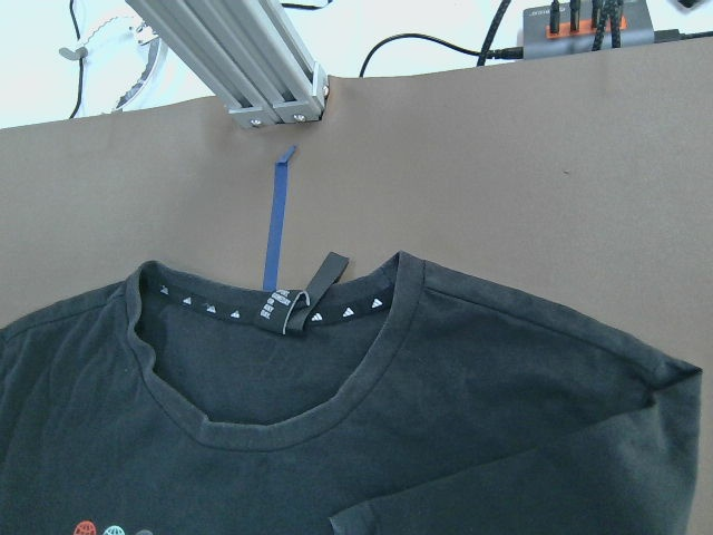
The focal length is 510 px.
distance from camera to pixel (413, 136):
338mm.
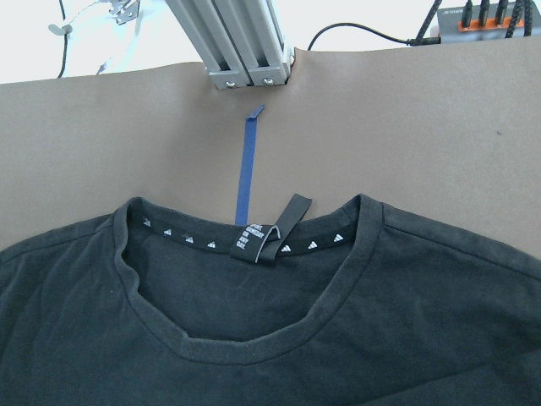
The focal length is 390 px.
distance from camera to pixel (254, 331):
273mm.
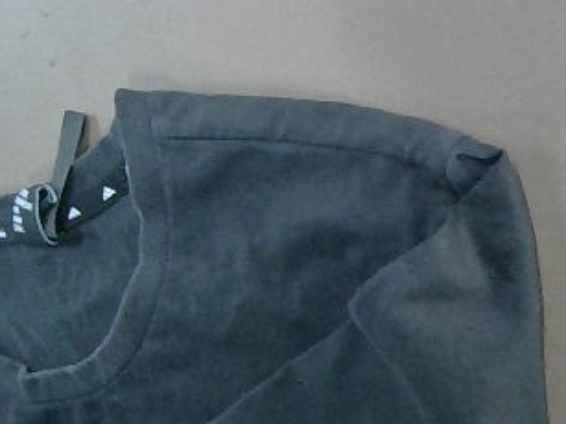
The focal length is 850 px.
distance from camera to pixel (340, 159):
293mm.
